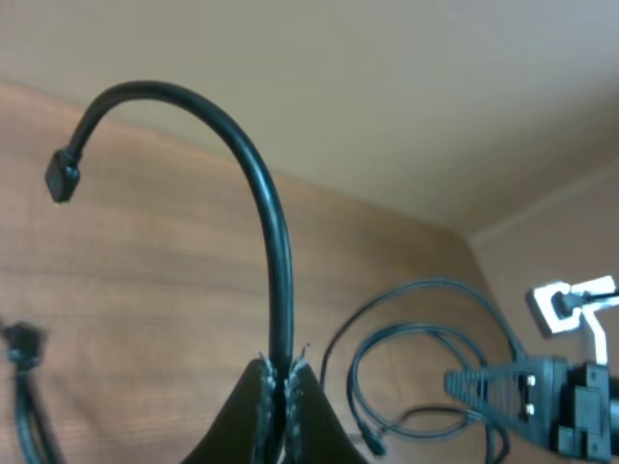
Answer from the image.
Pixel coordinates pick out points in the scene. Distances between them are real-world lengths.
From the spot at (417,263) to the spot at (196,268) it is 50.2 centimetres.
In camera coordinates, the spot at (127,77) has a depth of 48.5 centimetres.
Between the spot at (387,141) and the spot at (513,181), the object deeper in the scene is the spot at (513,181).
